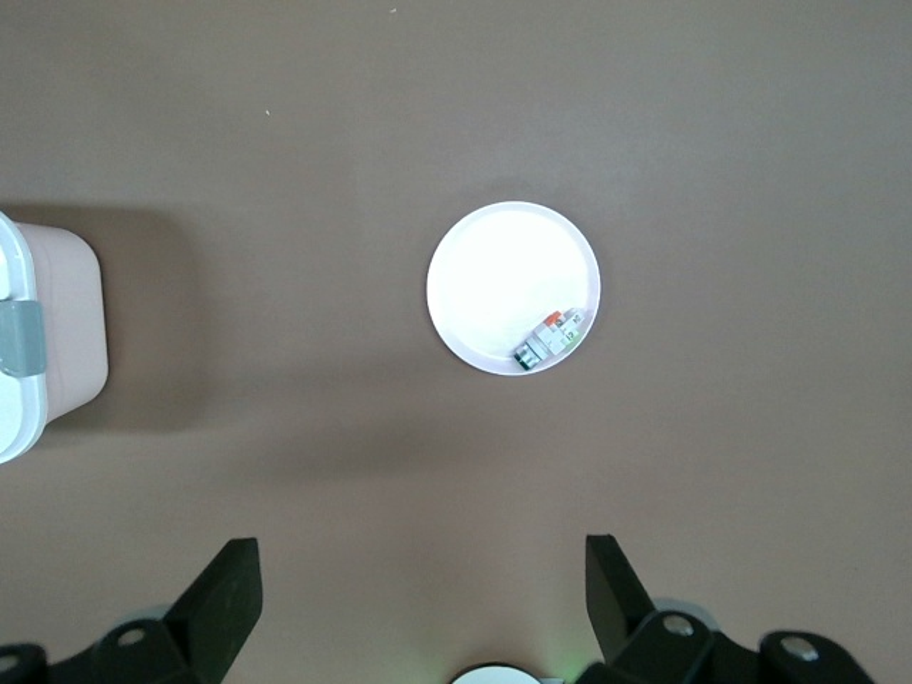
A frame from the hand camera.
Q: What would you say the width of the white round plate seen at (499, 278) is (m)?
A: 0.186 m.
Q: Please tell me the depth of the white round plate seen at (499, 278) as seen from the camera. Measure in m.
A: 0.599 m.
